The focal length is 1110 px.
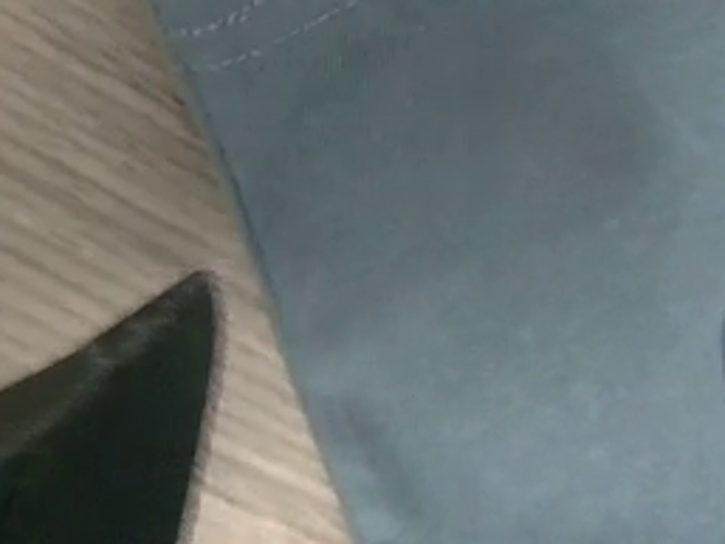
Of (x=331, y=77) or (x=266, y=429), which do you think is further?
(x=266, y=429)

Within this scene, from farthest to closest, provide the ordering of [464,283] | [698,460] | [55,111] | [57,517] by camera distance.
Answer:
[698,460], [464,283], [55,111], [57,517]

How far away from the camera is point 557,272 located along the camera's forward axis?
175mm

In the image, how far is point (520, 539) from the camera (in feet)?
0.643

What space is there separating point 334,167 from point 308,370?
0.109ft

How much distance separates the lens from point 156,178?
0.519ft

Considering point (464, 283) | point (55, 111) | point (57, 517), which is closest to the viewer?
point (57, 517)

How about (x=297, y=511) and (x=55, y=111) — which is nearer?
(x=55, y=111)

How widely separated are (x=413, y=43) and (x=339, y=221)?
29 mm

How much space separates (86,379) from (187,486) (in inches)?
1.28

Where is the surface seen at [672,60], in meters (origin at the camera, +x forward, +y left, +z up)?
(0.162, -0.047, 0.032)

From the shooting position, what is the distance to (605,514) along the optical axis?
0.646 ft

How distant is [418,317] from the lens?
0.174 metres

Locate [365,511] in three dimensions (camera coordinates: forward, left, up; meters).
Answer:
(0.188, -0.001, -0.039)

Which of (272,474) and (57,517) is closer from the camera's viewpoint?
(57,517)

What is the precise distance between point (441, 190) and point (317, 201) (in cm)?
1.8

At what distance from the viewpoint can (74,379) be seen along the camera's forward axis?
11.3cm

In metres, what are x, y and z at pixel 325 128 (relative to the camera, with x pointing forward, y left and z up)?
(0.159, 0.005, 0.021)

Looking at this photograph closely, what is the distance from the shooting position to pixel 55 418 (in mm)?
102

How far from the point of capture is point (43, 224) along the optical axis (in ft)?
0.521

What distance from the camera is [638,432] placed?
191 millimetres
